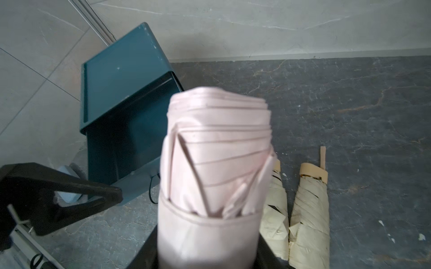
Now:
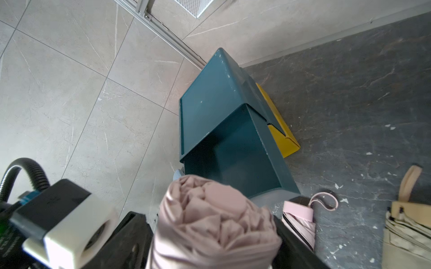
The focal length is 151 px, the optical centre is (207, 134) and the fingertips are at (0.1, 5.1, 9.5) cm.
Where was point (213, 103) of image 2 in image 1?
[134, 69]
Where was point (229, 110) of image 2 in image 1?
[155, 76]
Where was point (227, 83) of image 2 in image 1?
[152, 52]
